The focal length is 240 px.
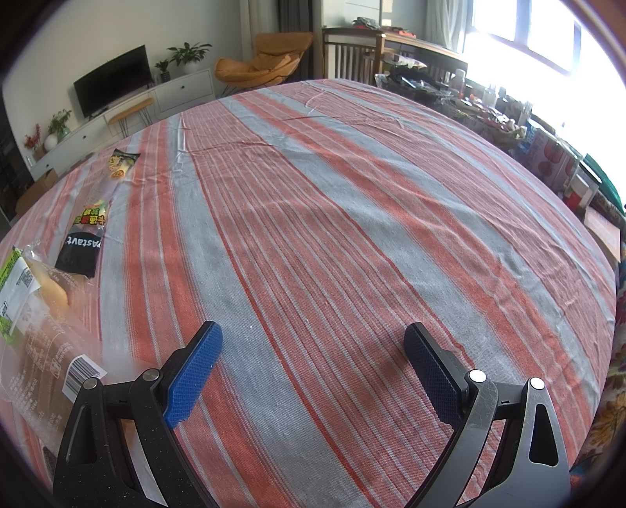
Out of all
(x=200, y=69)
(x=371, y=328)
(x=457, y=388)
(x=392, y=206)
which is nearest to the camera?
(x=457, y=388)

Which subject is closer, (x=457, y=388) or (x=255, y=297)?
(x=457, y=388)

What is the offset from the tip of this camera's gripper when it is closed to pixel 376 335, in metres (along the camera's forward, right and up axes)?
(-0.013, 0.033, -0.003)

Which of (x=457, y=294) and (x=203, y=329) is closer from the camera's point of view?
(x=203, y=329)

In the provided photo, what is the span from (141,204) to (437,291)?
0.258 m

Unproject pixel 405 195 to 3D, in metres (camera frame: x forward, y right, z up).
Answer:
(0.183, 0.078, 0.051)

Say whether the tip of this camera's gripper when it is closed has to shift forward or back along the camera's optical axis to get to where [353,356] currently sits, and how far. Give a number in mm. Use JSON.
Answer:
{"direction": "back", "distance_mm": 19}

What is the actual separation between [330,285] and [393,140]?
8.25 inches

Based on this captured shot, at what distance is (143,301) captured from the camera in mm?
128

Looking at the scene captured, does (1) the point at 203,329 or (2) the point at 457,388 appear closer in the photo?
(2) the point at 457,388

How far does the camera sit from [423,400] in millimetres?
93

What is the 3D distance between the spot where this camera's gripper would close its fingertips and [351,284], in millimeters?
32

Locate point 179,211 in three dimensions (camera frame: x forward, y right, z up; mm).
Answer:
(179, -109, 40)

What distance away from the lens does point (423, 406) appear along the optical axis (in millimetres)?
91

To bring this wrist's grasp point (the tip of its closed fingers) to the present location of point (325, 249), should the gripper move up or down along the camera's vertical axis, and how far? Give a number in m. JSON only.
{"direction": "up", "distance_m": 0.042}

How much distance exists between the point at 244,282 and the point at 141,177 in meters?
0.210

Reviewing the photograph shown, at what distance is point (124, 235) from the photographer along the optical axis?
6.54 inches

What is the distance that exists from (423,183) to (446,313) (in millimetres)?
128

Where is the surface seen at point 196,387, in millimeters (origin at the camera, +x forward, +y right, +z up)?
(79, -45, -52)

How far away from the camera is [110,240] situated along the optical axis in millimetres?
164

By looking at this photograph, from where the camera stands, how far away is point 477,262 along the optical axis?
5.55 inches

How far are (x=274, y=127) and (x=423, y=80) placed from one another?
0.666 metres

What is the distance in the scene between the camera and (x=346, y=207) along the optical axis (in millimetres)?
174

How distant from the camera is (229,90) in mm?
2030

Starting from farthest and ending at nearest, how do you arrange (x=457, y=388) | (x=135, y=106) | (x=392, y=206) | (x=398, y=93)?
(x=135, y=106) > (x=398, y=93) > (x=392, y=206) > (x=457, y=388)

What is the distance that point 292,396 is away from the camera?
0.324 ft

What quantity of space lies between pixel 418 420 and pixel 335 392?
0.044 meters
